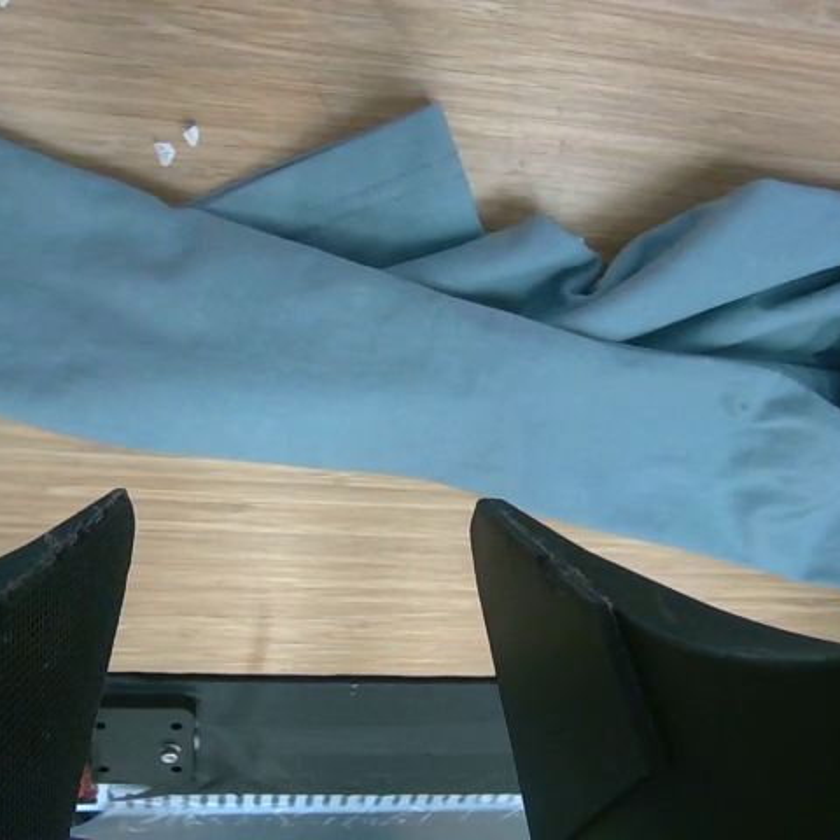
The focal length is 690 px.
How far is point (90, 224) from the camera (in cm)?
22.0
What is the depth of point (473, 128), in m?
0.23
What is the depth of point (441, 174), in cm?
21.9
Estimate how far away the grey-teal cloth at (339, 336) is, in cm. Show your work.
True size ≈ 12.0 cm
Endpoints: (311, 466), (385, 126)
Apparent size = √((385 - 311)² + (466 - 126)²) = 348 px
Distance from the camera = focal length × true size / apparent size = 690 × 12.0 / 348 = 23.8 cm
